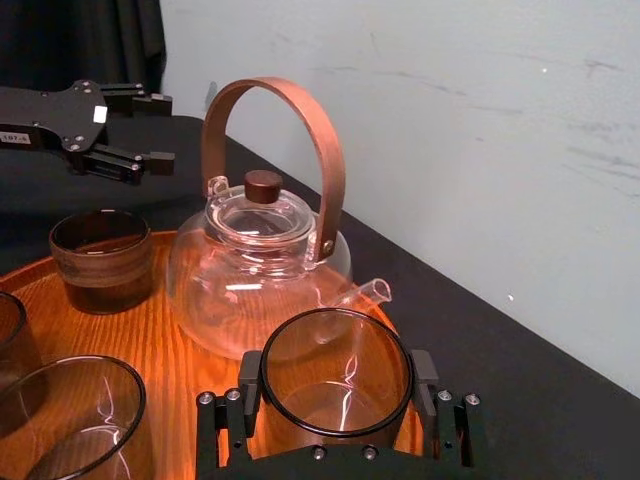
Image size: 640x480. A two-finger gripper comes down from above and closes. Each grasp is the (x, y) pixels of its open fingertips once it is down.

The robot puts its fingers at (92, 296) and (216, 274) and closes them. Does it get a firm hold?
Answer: No

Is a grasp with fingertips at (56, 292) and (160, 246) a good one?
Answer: Yes

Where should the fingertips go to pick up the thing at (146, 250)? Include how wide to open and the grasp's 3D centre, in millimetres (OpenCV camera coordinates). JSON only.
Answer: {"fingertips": [[41, 272], [165, 252]], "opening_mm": 90, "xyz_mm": [-173, 13, 316]}

